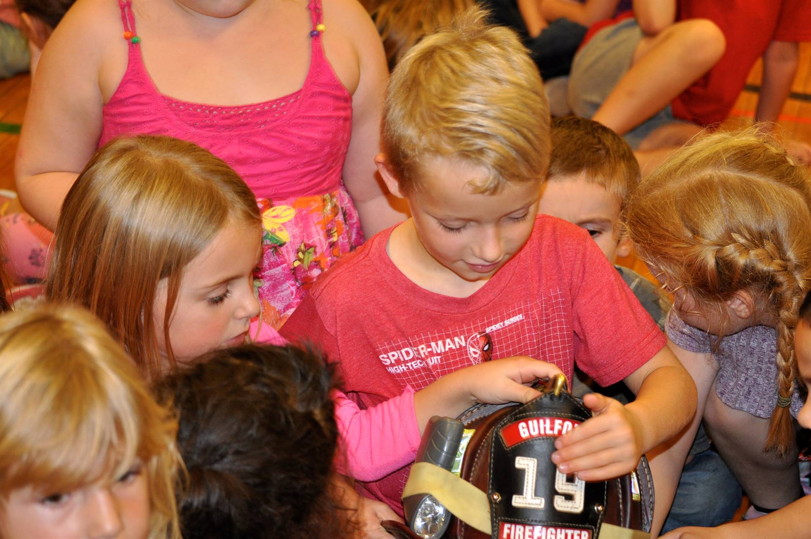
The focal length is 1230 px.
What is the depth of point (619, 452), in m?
0.978
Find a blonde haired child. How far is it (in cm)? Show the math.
Position in the image: (489, 261)
Edges: (400, 62), (586, 477)
Size in the image = √((586 - 400)² + (477 - 62)²) = 455 px
Physical size ≈ 41.0 cm
Depth = focal length · physical size / size in the image = 1230 · 41.0 / 455 = 110.8 cm
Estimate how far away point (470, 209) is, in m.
1.019
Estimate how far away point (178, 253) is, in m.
1.050
